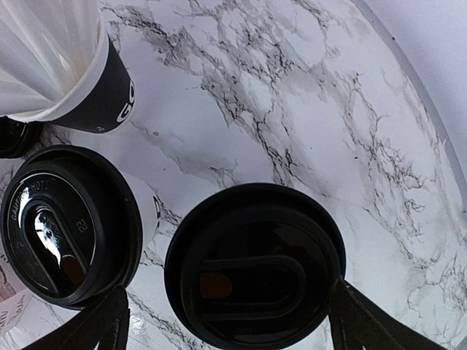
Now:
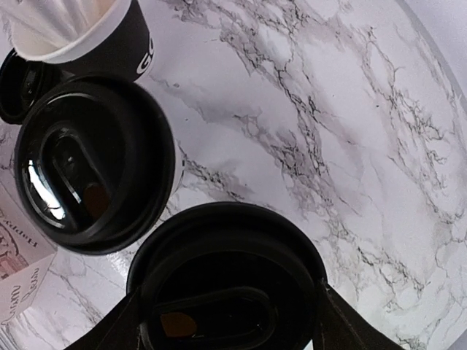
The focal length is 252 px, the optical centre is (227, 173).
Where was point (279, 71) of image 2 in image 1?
[258, 122]
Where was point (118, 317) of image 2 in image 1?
on the gripper
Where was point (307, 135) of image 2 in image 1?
hidden
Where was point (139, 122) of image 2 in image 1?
[106, 208]
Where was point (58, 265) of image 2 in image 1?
hidden
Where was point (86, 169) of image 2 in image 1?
[63, 243]
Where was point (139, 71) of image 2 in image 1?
[119, 120]
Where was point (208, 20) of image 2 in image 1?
[190, 66]
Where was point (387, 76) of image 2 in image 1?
[368, 126]
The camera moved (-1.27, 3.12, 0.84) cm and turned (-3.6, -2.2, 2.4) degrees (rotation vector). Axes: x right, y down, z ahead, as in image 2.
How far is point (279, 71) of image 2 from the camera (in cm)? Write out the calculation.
Same point in image 1: (258, 122)
Lens distortion: too large to triangulate
Depth by eye ≈ 21.2 cm
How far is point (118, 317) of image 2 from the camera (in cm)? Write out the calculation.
Same point in image 1: it moves with the camera, so can't triangulate
Depth by eye ≈ 6.6 cm
